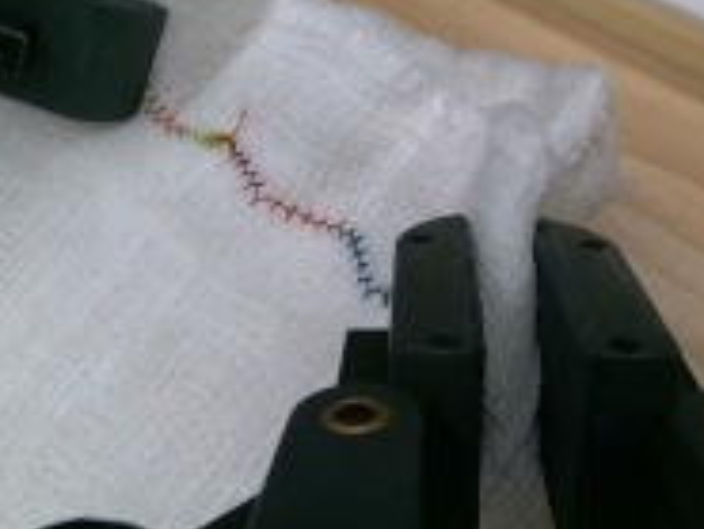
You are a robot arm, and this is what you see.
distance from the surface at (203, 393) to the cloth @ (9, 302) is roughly four centimetres
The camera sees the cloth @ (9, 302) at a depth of fourteen centimetres.
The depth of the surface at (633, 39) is seventeen centimetres.
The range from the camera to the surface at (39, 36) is fourteen centimetres.
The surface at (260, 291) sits twelve centimetres from the camera.
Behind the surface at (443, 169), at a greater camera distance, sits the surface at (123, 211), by two centimetres.
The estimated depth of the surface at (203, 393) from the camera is twelve centimetres.
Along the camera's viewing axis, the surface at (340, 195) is thirteen centimetres out.
